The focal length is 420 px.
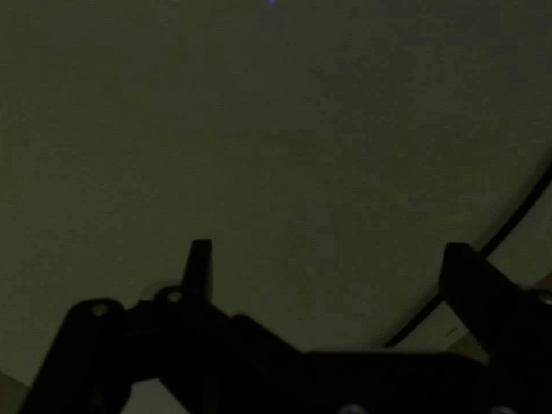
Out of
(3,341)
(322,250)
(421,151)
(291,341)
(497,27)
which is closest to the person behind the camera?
(497,27)

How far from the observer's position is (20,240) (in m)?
0.216

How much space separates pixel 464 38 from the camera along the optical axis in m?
0.156

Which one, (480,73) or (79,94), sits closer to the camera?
(480,73)

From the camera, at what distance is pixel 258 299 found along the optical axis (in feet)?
0.699

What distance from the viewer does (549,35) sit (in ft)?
0.503

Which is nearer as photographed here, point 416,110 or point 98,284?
point 416,110

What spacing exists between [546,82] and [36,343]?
287 mm

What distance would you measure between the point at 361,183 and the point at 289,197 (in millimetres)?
32

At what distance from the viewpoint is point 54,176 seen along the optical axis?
0.650 ft

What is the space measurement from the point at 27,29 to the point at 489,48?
18.2cm

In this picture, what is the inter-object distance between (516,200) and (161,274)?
6.51 inches

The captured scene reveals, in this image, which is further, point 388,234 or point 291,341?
point 291,341

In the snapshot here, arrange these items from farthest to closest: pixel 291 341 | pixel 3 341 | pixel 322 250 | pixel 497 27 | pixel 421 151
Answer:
1. pixel 3 341
2. pixel 291 341
3. pixel 322 250
4. pixel 421 151
5. pixel 497 27

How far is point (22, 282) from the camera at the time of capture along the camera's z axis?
0.228 metres

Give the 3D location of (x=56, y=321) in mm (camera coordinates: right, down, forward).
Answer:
(-127, 66, 237)

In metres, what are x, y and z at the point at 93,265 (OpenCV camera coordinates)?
(-0.096, 0.031, 0.217)

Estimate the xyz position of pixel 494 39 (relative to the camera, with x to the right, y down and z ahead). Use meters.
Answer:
(0.078, -0.060, 0.156)

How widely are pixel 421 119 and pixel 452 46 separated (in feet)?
0.092

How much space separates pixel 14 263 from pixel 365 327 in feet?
0.622

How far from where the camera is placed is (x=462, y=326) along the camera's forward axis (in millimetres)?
205

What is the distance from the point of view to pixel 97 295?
0.225 metres

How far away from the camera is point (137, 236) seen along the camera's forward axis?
0.206 meters
